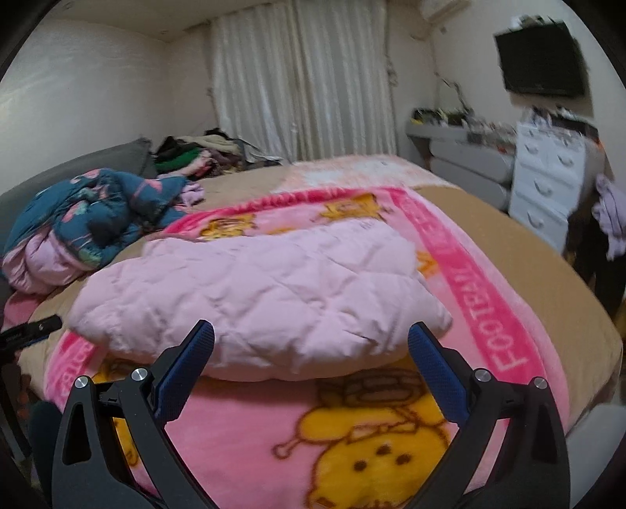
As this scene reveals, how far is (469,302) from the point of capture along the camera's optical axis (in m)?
0.311

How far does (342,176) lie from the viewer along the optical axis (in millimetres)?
1144

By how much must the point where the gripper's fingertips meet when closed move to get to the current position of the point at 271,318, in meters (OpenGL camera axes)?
(-0.042, -0.027, -0.111)

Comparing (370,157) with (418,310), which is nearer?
(418,310)

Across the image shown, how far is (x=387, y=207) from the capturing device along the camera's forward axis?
68.4cm

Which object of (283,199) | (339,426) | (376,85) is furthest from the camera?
(376,85)

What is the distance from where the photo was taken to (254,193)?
1.114 m

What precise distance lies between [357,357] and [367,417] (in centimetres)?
7.5

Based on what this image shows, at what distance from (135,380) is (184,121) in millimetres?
3392

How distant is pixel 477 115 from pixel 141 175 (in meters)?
3.141

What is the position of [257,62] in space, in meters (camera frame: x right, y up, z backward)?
(-0.634, 2.299, -2.085)

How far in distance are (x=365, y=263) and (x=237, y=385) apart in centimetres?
22.3

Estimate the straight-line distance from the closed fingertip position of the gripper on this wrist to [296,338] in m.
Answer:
0.106

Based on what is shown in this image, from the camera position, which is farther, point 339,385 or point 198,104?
point 198,104

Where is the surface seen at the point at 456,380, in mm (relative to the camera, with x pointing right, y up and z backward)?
(52, -45, -67)

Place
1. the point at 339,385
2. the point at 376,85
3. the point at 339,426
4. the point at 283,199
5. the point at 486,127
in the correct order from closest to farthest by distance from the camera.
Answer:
the point at 339,426 < the point at 339,385 < the point at 283,199 < the point at 486,127 < the point at 376,85

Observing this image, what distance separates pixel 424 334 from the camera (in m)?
0.100

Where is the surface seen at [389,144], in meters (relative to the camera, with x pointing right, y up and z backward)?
(0.940, 1.369, -2.580)

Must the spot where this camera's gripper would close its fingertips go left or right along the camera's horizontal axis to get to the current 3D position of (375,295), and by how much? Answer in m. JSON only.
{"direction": "right", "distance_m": 0.063}

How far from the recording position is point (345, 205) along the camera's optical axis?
0.743 m

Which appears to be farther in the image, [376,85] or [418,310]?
[376,85]

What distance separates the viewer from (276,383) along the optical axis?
263mm

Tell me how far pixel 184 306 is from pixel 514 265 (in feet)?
1.898

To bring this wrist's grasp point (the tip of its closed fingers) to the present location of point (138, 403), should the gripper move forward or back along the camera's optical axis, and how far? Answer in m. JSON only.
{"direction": "back", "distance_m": 0.079}

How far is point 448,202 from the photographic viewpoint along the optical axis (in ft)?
2.261

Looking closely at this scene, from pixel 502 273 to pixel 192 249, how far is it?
575mm

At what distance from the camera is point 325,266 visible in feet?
0.997
